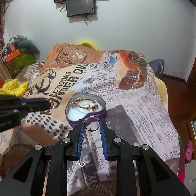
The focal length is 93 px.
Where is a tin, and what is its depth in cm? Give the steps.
Pixel: (104, 112)
Opposite edges: (65, 113), (104, 101)
Size in the image = √((104 - 65)² + (113 - 101)²) = 41 px
Physical size ≈ 10.0 cm
Depth = focal length · physical size / size in the image = 93 · 10.0 / 41 = 22.7 cm
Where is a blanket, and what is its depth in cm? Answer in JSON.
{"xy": [138, 105], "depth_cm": 23.8}
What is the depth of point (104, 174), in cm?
12.6
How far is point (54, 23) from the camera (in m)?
0.996
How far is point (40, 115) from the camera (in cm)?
23.8
